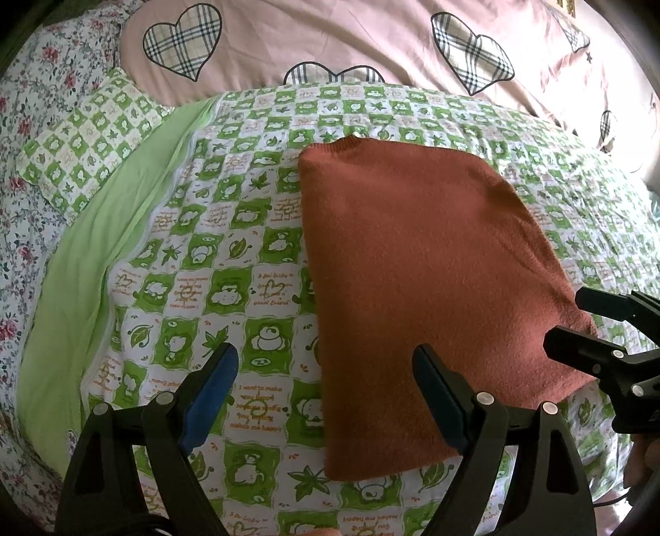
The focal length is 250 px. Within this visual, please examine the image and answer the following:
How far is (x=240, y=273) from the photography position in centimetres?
22.3

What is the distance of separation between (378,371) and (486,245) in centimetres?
13.8

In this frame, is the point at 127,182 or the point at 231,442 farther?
the point at 127,182

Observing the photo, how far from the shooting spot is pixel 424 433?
0.390 ft

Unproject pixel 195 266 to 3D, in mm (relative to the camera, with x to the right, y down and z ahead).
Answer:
(-128, -10, 230)

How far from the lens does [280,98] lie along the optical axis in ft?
1.281

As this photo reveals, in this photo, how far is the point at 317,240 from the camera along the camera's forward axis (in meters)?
0.195

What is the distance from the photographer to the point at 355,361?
0.142m

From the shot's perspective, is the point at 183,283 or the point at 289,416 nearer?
the point at 289,416

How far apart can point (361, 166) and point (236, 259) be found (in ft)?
0.530

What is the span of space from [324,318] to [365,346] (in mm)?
32

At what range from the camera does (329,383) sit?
0.142 metres

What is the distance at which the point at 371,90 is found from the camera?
14.98 inches

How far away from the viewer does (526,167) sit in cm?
29.3

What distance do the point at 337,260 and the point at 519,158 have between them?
1.284ft

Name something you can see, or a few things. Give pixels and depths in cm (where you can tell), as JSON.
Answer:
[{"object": "small checked pillow", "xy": [87, 140]}, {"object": "floral sheet", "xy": [37, 124]}, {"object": "plain green fabric strip", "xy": [107, 248], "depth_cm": 25.6}, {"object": "rust-orange knit garment", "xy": [417, 280], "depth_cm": 16.5}, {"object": "green-and-white checked quilt", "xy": [231, 256], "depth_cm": 23.5}]

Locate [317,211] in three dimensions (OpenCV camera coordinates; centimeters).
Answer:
(-0.7, -5.6, 21.4)

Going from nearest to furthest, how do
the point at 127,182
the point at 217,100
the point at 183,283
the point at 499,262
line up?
the point at 499,262, the point at 183,283, the point at 127,182, the point at 217,100
